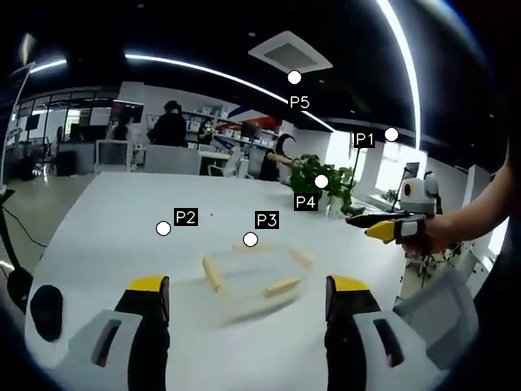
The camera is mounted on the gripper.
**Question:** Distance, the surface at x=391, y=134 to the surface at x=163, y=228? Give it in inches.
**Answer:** 254.4 in

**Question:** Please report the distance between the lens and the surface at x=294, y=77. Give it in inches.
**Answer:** 122.2 in

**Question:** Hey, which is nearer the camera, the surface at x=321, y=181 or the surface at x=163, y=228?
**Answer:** The surface at x=163, y=228

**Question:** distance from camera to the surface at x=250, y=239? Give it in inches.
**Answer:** 19.0 in

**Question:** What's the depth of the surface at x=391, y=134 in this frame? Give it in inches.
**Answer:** 162.7 in

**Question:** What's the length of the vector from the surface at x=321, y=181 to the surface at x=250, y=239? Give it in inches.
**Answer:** 19.7 in

